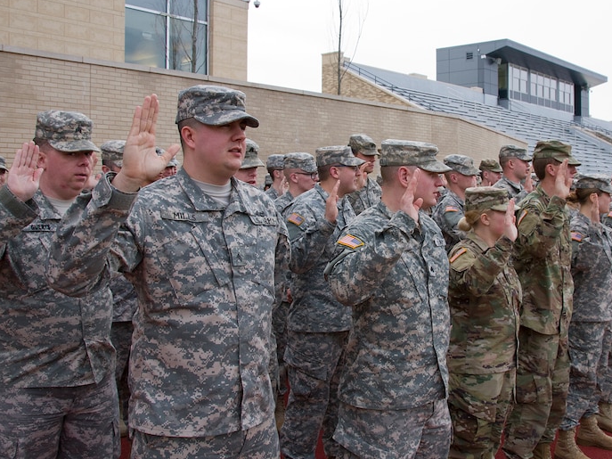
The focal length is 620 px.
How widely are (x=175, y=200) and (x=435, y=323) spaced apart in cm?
147

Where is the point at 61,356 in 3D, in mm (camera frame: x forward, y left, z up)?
(3034, 1184, -616)

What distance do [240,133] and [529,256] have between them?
2.75 meters

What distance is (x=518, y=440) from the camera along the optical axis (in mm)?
4373

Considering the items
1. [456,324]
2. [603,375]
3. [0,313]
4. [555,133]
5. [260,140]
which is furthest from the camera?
[555,133]

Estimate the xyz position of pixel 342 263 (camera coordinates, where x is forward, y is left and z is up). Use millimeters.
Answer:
(3048, -179, -166)

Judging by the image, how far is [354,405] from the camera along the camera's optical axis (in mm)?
3099

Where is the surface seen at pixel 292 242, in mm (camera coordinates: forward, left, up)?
(4284, 92, -92)

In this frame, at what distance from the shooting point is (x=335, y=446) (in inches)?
177

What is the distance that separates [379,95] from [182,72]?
568 inches

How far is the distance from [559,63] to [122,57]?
3489 centimetres

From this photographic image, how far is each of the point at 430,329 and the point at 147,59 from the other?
14.1 metres

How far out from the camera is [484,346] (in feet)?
12.3

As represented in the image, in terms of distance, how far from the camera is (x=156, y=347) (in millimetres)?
2436

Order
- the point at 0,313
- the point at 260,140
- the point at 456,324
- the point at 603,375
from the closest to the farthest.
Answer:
the point at 0,313 → the point at 456,324 → the point at 603,375 → the point at 260,140

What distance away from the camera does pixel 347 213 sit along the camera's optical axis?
486 centimetres

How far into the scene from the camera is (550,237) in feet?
13.8

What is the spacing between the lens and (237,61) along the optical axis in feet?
56.2

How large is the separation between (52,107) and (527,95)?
35701 millimetres

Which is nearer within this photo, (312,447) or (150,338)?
(150,338)

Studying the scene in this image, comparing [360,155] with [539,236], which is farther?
[360,155]

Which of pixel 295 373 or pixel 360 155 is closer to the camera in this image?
pixel 295 373

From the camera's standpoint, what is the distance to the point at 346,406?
324 cm
